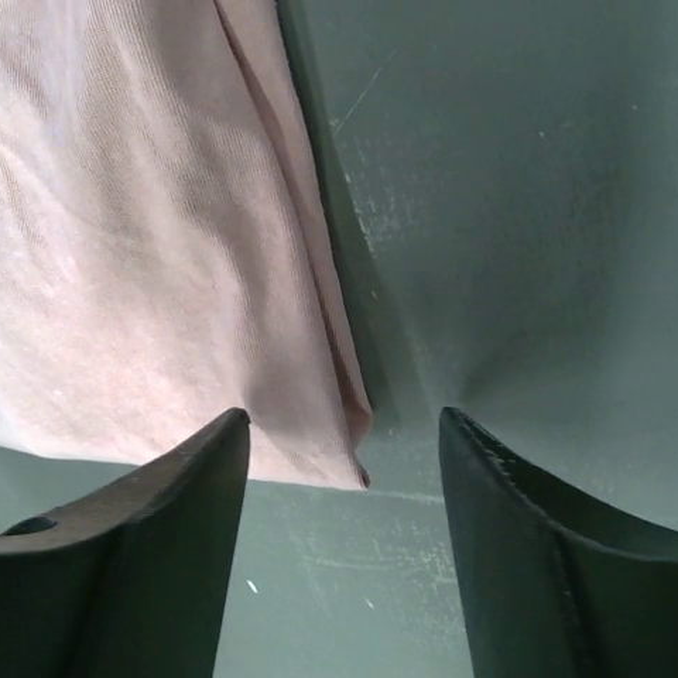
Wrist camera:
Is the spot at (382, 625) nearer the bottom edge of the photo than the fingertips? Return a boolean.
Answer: True
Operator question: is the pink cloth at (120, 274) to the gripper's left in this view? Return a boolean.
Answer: True
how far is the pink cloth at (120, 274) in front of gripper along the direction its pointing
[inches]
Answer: 0.8 in
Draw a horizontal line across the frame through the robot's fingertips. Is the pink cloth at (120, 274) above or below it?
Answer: Above
